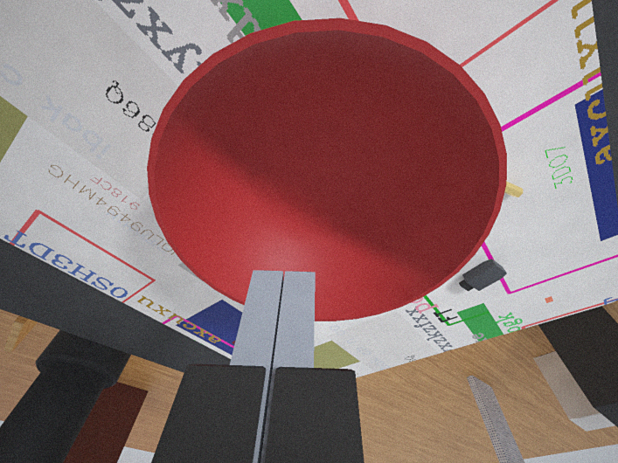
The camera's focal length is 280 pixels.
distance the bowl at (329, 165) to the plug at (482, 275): 15.8cm
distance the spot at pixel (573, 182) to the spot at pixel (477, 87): 14.4cm
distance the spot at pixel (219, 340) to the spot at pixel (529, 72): 34.6cm
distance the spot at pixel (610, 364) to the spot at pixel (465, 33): 162.8cm
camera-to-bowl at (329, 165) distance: 17.6cm
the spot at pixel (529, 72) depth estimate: 14.4cm
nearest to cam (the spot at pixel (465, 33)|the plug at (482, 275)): The spot at pixel (465, 33)
